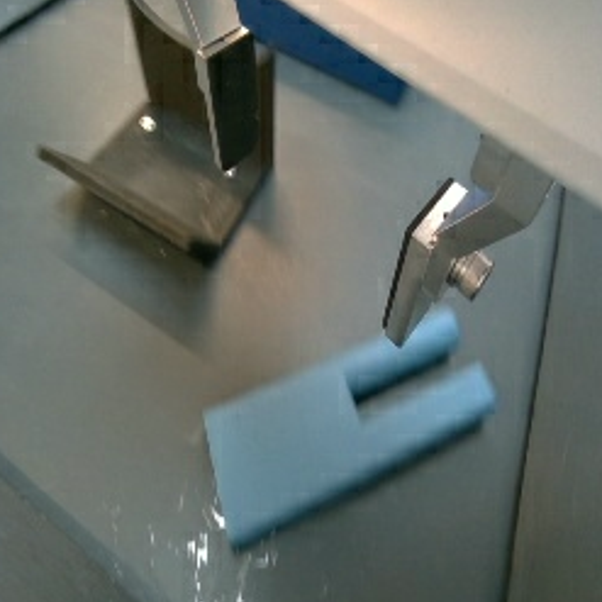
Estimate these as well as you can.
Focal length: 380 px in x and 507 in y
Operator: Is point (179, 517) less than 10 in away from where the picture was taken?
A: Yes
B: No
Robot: A
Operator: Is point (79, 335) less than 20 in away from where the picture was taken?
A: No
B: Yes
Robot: B
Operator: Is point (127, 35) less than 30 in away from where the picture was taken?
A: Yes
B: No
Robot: A
